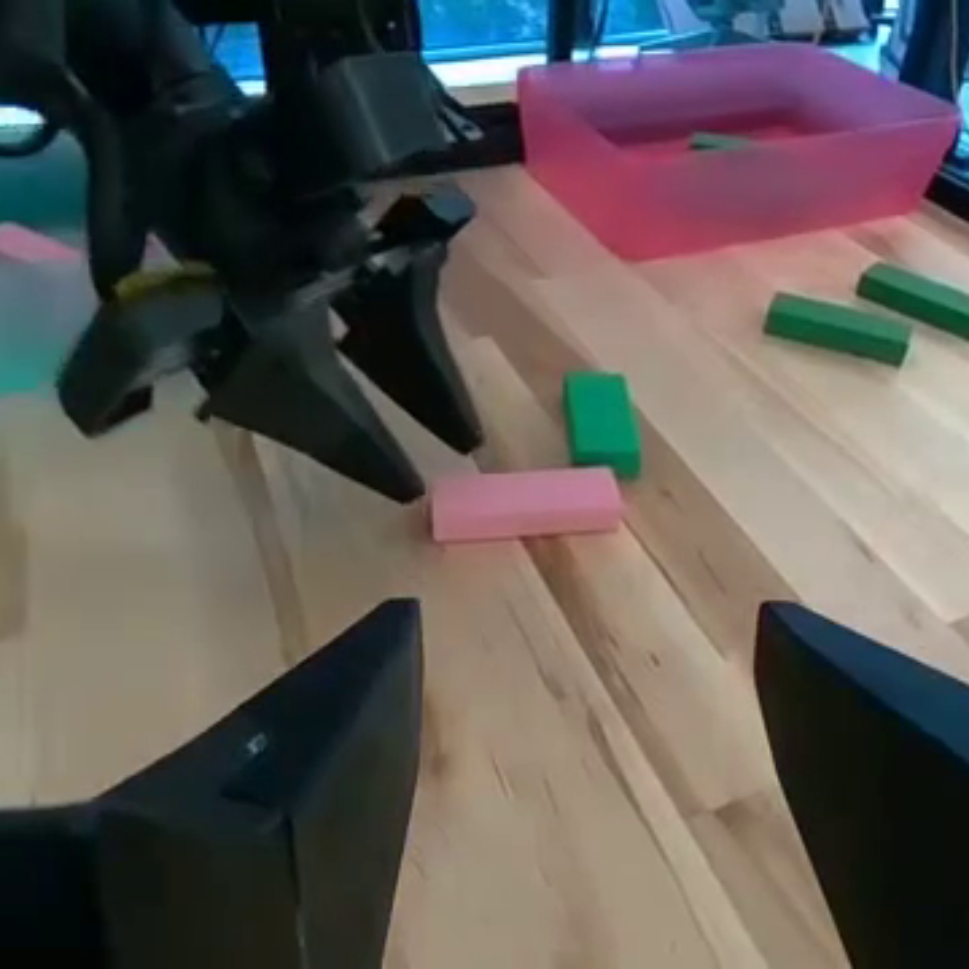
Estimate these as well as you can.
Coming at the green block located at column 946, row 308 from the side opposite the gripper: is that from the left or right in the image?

Right.

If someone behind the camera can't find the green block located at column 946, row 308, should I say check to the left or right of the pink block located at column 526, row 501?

Right.

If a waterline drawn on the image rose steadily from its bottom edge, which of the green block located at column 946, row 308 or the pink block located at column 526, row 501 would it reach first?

The pink block.

